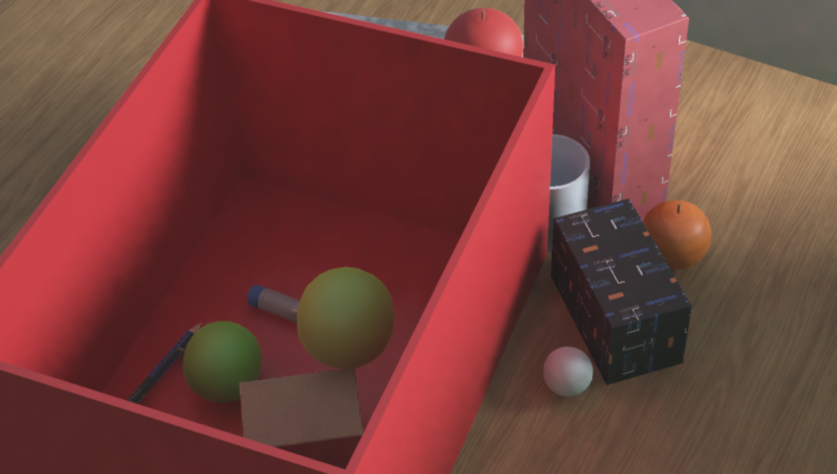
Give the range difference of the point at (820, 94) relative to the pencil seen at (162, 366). It's 0.21m deeper.
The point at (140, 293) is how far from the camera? I'd say 1.26m.
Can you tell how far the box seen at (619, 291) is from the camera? Somewhere near 1.20m.
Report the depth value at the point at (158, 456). Somewhere near 0.99m.
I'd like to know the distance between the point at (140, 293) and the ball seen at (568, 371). I'd say 0.36m.
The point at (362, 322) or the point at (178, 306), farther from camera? The point at (178, 306) is deeper.
